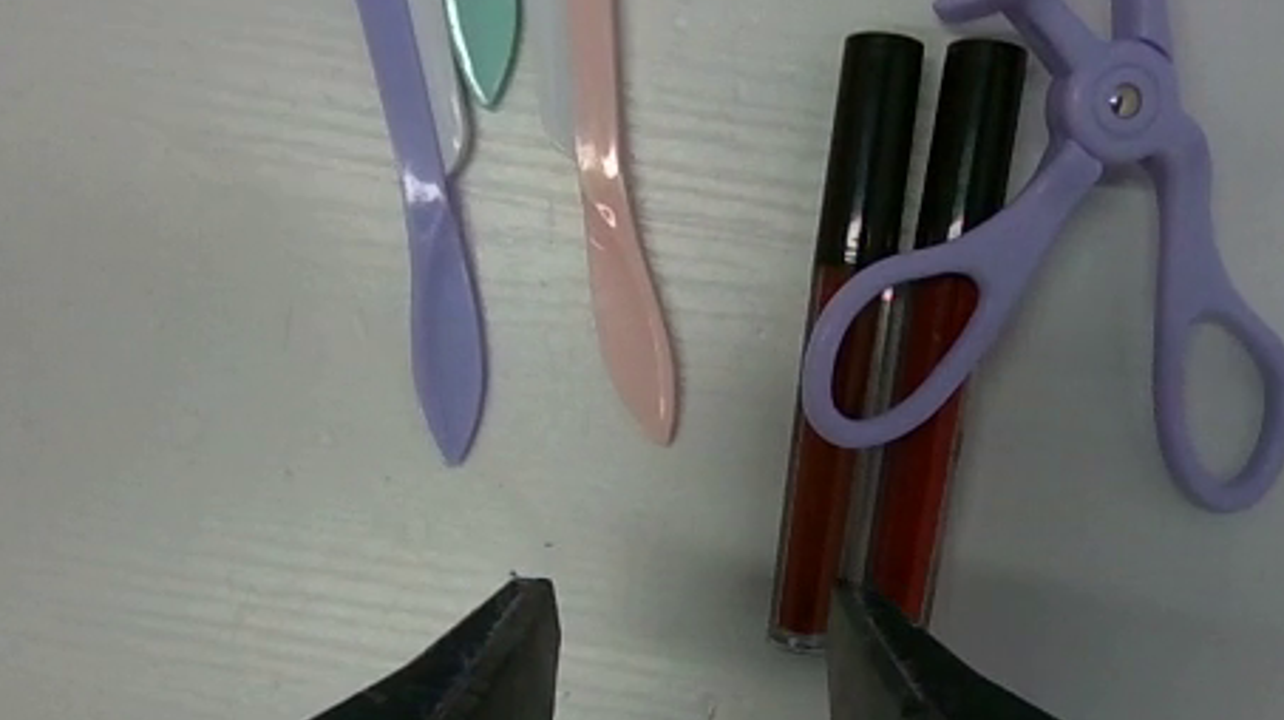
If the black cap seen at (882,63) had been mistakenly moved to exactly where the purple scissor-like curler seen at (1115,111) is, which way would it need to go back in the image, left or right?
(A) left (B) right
A

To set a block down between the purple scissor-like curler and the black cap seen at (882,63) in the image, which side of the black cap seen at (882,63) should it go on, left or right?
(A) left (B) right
B

